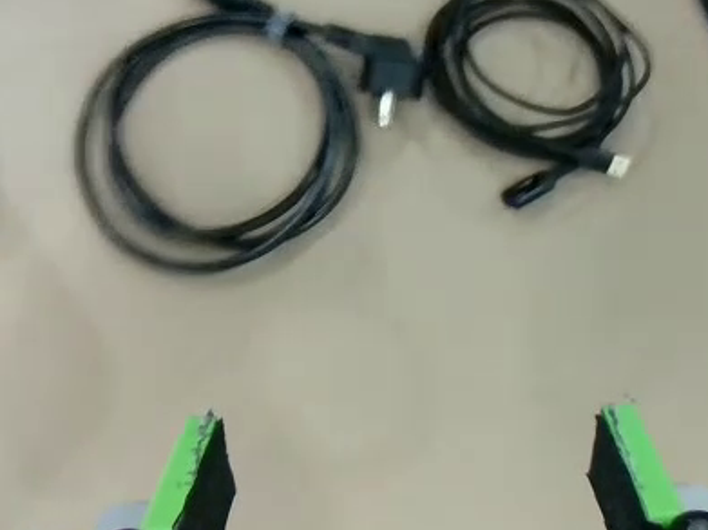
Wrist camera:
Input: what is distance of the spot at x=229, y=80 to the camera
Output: Around 37.9 cm.
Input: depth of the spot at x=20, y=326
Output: Around 34.0 cm.
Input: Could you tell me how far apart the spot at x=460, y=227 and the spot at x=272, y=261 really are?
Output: Around 11.0 cm.
